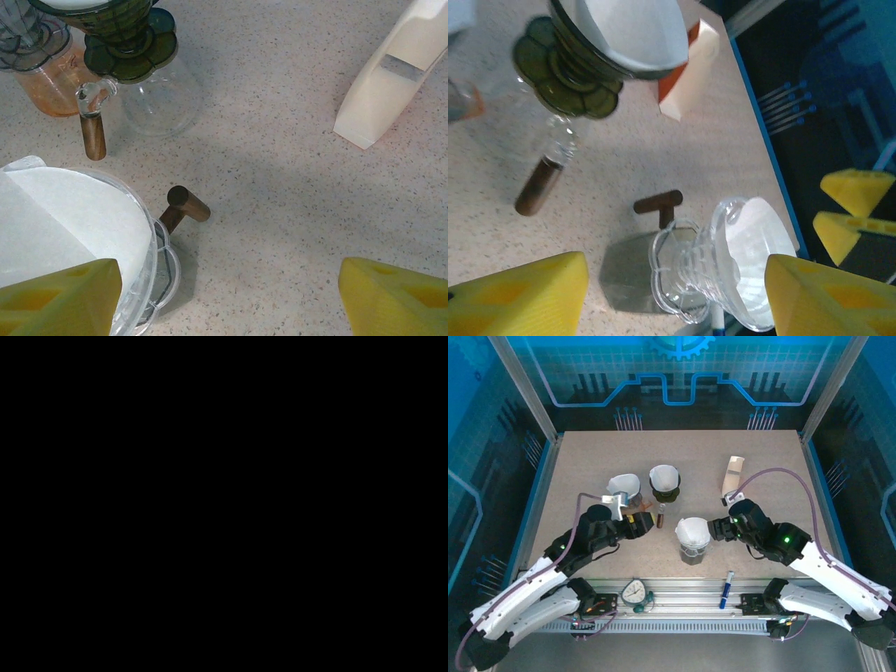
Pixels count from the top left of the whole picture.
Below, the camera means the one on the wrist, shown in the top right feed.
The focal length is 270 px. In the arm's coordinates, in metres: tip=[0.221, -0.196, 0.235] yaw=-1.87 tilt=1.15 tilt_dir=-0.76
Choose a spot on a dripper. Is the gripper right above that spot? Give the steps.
Dripper: at (728, 266)
Where the gripper would land: (495, 292)
Gap right in the image ≈ 0.096 m
Gap up in the image ≈ 0.016 m
Image right, in the arm's axes = (cos(yaw), sin(yaw)) = (cos(-1.87), sin(-1.87)) = (-0.295, -0.956)
Image up, in the arm's axes = (-sin(yaw), cos(yaw)) = (0.956, -0.295)
Move = gap right * image right + gap up * image up = 0.096 * (-0.295, -0.956) + 0.016 * (0.956, -0.295) = (-0.013, -0.096) m
Target = tip + move = (0.221, -0.196) + (-0.013, -0.096) = (0.208, -0.292) m
Distance to move = sqrt((-0.013)^2 + (-0.096)^2) = 0.097 m
Lined up (within 0.02 m)? 0.097 >= 0.02, so no
